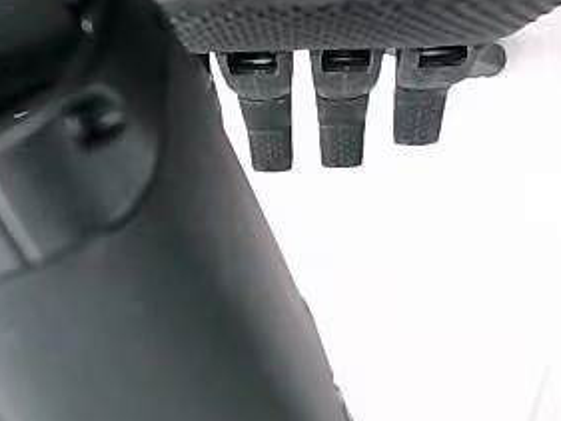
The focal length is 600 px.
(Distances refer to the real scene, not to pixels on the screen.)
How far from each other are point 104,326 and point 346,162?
13.5 centimetres

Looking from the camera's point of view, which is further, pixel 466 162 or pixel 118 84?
pixel 466 162

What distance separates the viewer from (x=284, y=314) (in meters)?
0.068

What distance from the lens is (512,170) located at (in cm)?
57.1

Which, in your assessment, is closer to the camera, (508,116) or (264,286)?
(264,286)

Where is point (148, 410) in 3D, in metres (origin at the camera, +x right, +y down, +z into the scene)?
(-0.013, 0.020, 0.060)

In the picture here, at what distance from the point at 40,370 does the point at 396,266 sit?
24.88 inches

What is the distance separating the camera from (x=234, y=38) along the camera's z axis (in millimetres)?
89

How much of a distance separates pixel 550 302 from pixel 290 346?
0.534m

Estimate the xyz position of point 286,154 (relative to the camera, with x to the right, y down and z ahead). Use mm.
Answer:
(1, -16, 169)

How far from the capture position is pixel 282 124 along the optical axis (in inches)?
6.26

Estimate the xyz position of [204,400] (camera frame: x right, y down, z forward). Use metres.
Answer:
(-0.008, 0.019, 0.061)

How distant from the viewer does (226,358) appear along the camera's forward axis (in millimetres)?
61

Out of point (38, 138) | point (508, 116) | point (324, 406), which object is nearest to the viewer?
point (38, 138)

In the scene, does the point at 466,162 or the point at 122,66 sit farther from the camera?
the point at 466,162

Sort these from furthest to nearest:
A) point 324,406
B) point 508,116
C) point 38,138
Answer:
point 508,116 > point 324,406 > point 38,138

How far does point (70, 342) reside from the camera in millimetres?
56

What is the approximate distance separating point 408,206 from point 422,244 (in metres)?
0.045

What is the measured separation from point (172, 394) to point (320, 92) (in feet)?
0.345

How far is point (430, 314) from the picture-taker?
634mm

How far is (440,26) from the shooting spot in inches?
3.32

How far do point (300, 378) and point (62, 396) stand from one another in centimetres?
2.6

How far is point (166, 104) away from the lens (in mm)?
56
